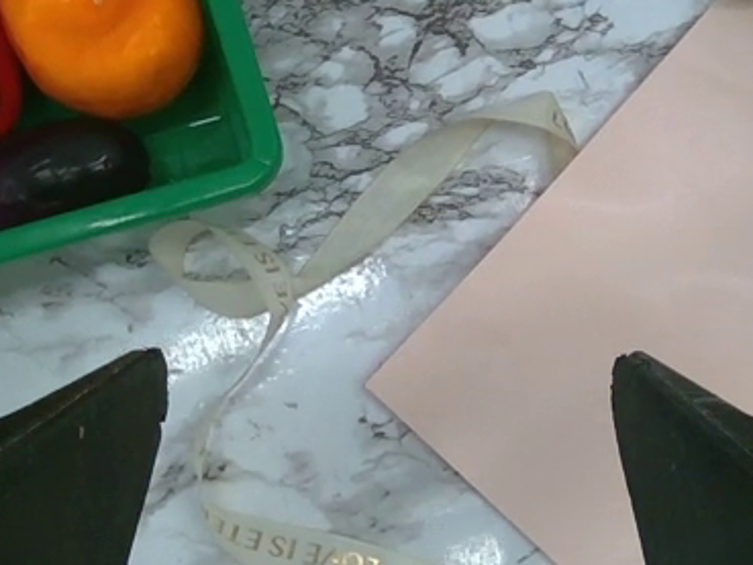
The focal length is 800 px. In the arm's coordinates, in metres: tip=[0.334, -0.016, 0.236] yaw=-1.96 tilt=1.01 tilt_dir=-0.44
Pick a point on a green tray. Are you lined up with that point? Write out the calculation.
Green tray: at (217, 151)
Where the gripper would land if lowered straight down: (373, 374)
Gap right in the picture ≈ -0.072 m
Gap up in the picture ≈ 0.101 m
Picture right, in the arm's axes = (cos(yaw), sin(yaw)) = (cos(-1.96), sin(-1.96)) = (-0.379, -0.925)
Picture up, in the arm's axes = (-sin(yaw), cos(yaw)) = (0.925, -0.379)
Move = gap right × picture right + gap up × picture up = -0.072 × (-0.379, -0.925) + 0.101 × (0.925, -0.379) = (0.121, 0.028) m
Goal = tip + move = (0.334, -0.016) + (0.121, 0.028) = (0.455, 0.012) m
Distance to move = √(0.121² + 0.028²) = 0.124 m
Lined up (within 0.02 m)? 0.124 ≥ 0.02, so no
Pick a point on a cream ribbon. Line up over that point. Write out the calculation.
Cream ribbon: at (313, 559)
Where the gripper would land if lowered straight down: (373, 374)
Gap right in the picture ≈ -0.026 m
Gap up in the picture ≈ -0.081 m
Picture right, in the arm's axes = (cos(yaw), sin(yaw)) = (cos(-1.96), sin(-1.96)) = (-0.379, -0.925)
Picture up, in the arm's axes = (-sin(yaw), cos(yaw)) = (0.925, -0.379)
Move = gap right × picture right + gap up × picture up = -0.026 × (-0.379, -0.925) + (-0.081) × (0.925, -0.379) = (-0.065, 0.055) m
Goal = tip + move = (0.334, -0.016) + (-0.065, 0.055) = (0.269, 0.039) m
Distance to move = √((-0.065)² + 0.055²) = 0.085 m
Already lined up (within 0.02 m)? 0.085 ≥ 0.02, so no
